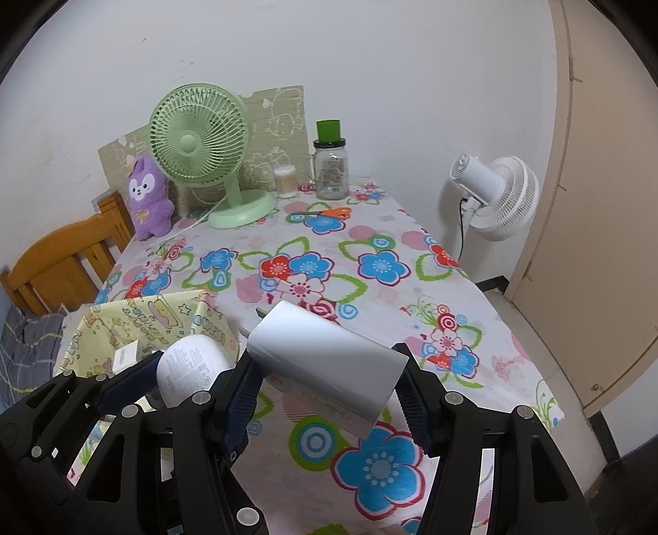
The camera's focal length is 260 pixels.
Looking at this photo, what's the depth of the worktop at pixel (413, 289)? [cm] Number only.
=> 34.6
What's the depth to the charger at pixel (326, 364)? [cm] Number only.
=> 8.0
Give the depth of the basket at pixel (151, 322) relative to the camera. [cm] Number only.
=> 24.0
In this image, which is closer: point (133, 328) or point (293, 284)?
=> point (133, 328)
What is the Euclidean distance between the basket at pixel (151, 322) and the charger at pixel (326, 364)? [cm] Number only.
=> 26.2
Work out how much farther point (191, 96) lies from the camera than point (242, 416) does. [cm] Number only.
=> 24.8
